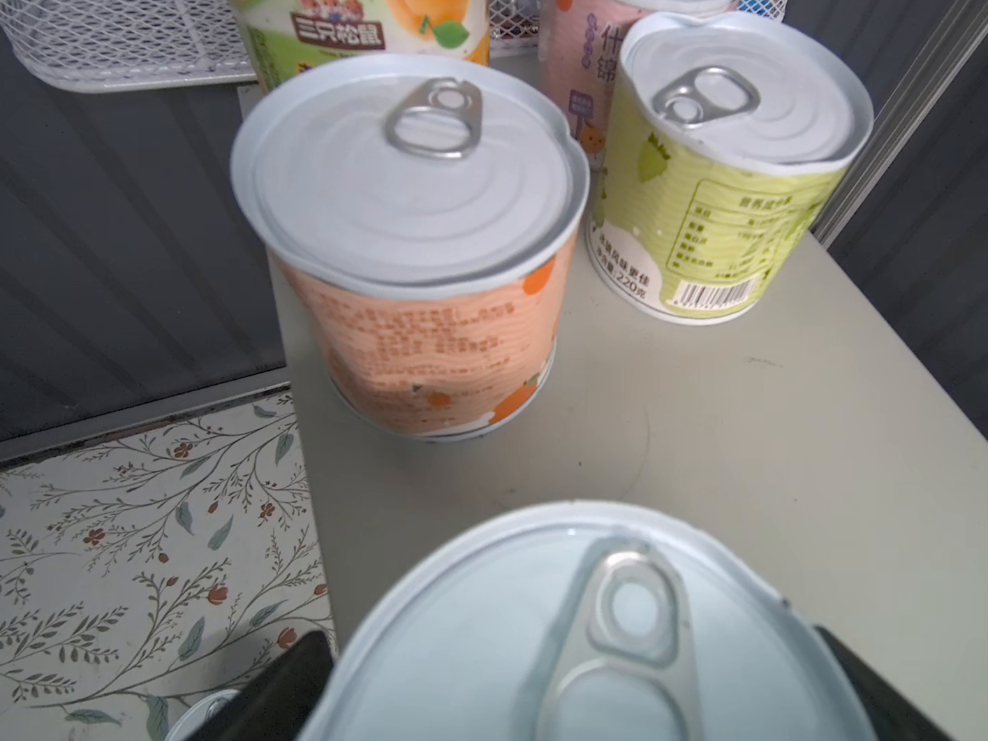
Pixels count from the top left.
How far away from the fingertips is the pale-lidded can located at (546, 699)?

3.6 cm

